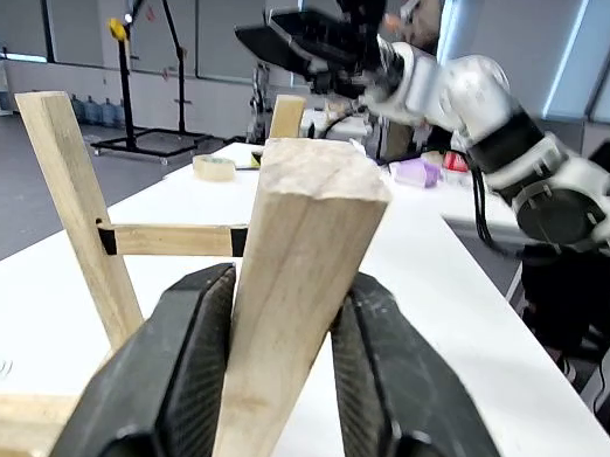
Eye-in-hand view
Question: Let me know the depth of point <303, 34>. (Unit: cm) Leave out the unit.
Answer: 27.8

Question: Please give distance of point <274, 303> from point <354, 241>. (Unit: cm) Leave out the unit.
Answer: 2.3

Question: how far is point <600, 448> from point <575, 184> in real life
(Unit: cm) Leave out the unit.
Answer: 23.2

